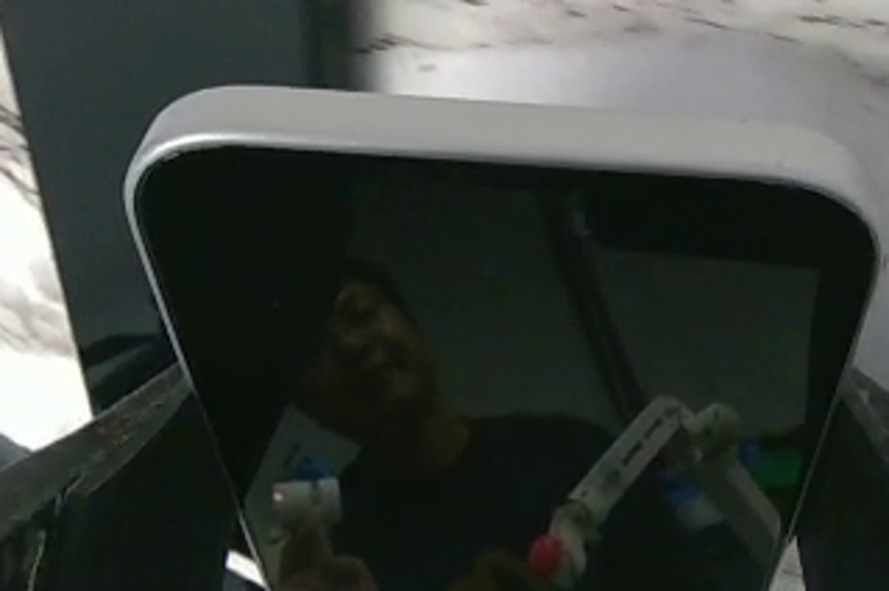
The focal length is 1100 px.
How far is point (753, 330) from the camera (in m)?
0.107
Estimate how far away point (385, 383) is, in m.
0.118
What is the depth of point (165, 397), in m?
0.123
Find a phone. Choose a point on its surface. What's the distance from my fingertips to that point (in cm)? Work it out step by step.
Where the fingertips would meet: pixel (519, 374), depth ~ 14.9 cm
Phone: pixel (516, 355), depth ~ 11.3 cm
Forward = object depth - fingertip depth = 11.3 - 14.9 = -3.6 cm
Right of the fingertips ~ 0.1 cm
Down from the fingertips ~ -0.7 cm
Straight-line distance = sqrt(forward**2 + right**2 + down**2) = sqrt((-3.6)**2 + 0.1**2 + (-0.7)**2) = 3.7 cm
